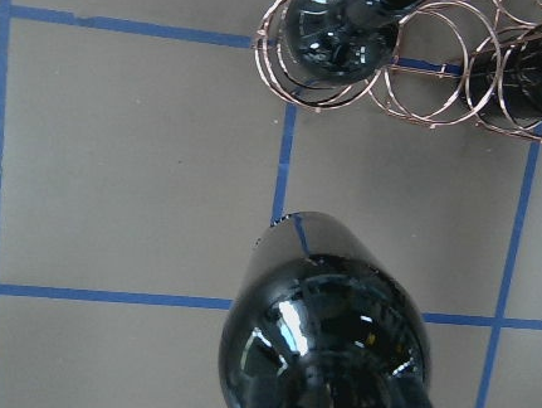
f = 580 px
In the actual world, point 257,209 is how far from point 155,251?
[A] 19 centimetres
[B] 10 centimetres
[B]
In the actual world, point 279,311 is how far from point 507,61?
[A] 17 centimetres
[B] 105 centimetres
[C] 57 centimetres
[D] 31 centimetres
[D]
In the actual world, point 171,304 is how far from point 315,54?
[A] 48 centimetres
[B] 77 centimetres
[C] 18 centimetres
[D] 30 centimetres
[D]
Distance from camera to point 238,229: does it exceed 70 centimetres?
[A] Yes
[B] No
[B]
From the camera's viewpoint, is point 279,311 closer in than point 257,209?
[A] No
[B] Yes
[B]
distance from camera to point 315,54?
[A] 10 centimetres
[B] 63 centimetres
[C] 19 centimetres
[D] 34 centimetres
[D]
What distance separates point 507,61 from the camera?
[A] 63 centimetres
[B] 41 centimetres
[B]
